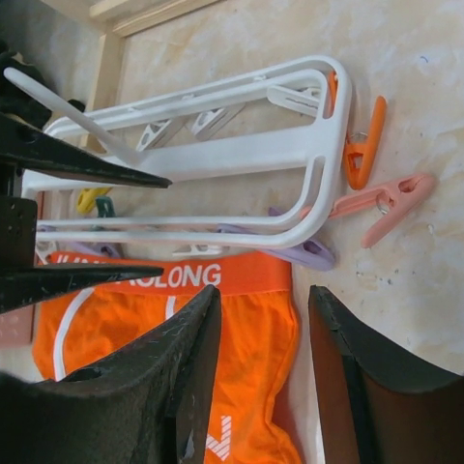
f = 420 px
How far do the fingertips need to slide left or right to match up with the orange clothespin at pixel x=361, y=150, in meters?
right: 0.056

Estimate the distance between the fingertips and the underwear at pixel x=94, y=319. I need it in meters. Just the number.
0.275

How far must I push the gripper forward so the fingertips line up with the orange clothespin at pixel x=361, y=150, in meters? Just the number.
0.128

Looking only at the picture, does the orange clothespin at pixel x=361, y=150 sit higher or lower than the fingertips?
higher

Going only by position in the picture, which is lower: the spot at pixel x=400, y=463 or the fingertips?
the spot at pixel x=400, y=463

